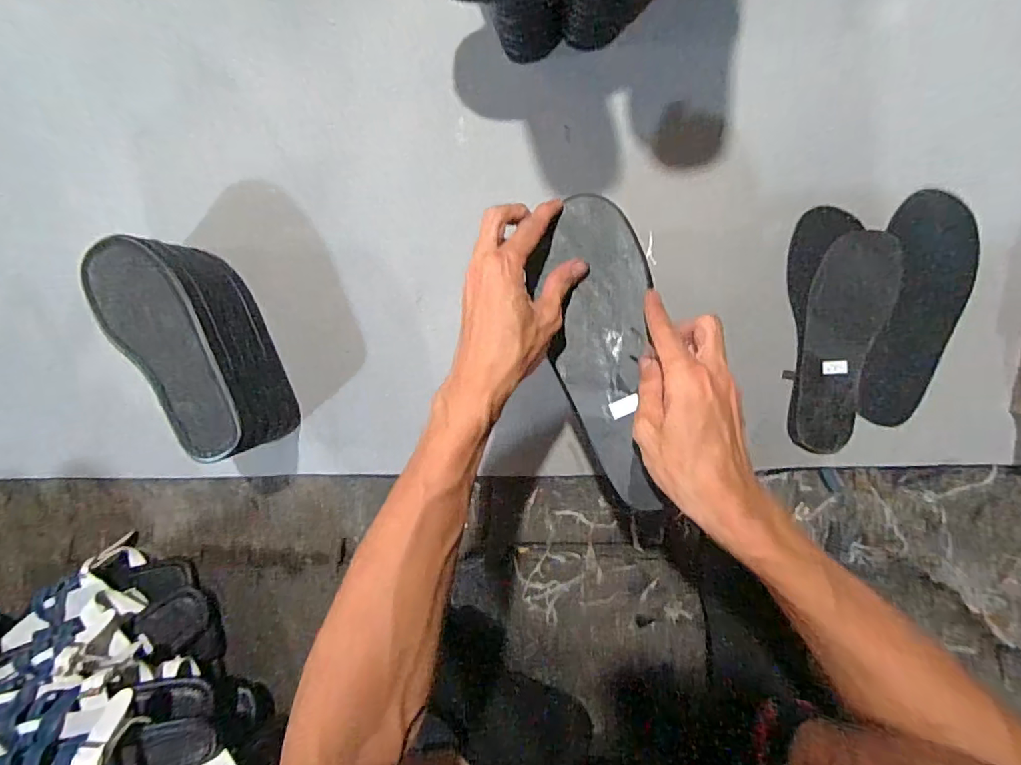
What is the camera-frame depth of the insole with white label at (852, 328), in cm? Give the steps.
Opposite edges: (877, 231), (802, 448)
Actual span across the line of sight: about 24.1 cm
Apparent span = sqrt((877 - 802)^2 + (448 - 231)^2) = 230 px
Focal length: about 510 px
Distance from the camera = focal length * actual span / apparent span = 510 * 24.1 / 230 = 53.4 cm
